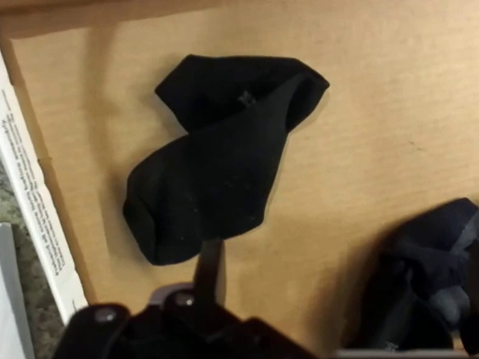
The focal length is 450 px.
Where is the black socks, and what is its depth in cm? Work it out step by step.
Position in the image: (213, 175)
Opposite edges: (155, 265), (257, 57)
Size in pixels = √((257 - 155)² + (265 - 57)²) = 232 px
Physical size ≈ 14.3 cm
Depth = focal length · physical size / size in pixels = 450 · 14.3 / 232 = 27.7 cm
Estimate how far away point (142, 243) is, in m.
0.281
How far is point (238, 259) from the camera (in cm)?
31.3
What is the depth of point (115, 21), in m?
0.251
